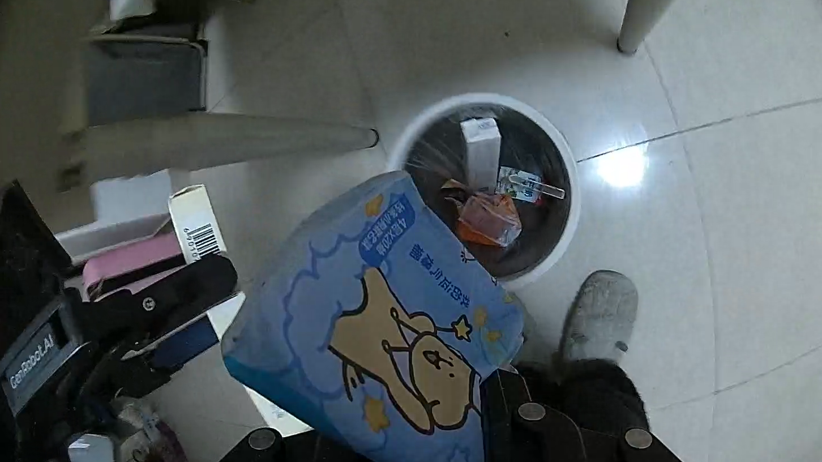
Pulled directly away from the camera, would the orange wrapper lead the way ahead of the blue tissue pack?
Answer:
Yes.
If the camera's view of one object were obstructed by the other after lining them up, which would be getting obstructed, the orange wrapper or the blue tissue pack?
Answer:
The orange wrapper.
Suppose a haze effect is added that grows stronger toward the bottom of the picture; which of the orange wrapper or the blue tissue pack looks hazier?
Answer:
The blue tissue pack.
